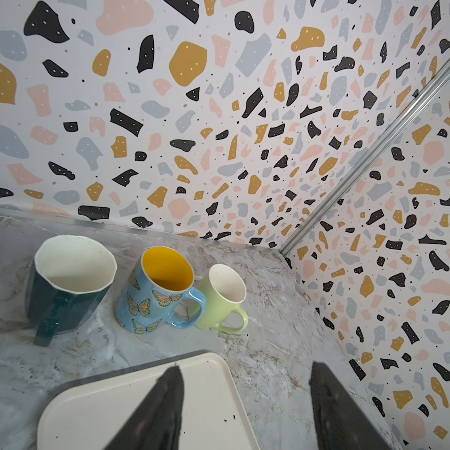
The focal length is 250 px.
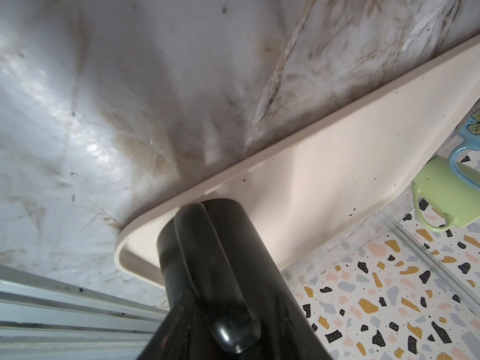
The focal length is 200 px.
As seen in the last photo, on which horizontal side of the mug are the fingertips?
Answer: Left.
